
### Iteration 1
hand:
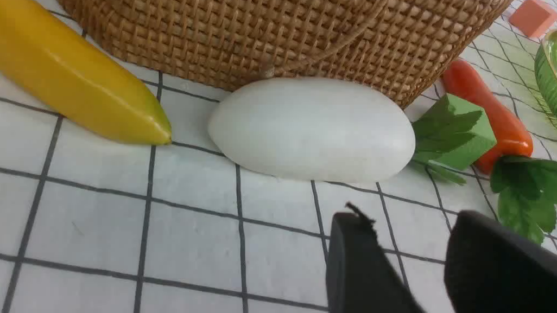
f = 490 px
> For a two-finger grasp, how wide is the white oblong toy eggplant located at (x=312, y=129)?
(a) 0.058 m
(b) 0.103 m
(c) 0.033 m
(a) 0.058 m

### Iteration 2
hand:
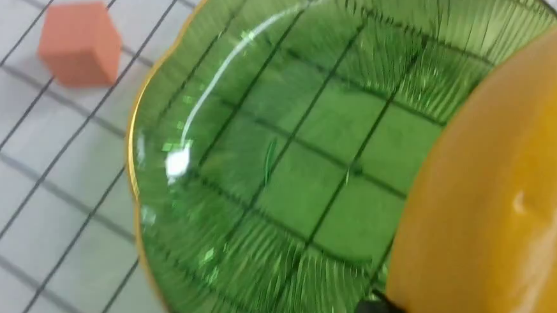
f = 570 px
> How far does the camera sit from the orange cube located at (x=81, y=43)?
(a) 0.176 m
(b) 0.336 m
(b) 0.336 m
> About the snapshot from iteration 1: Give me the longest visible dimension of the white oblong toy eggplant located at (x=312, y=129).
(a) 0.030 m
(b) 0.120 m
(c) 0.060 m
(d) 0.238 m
(b) 0.120 m
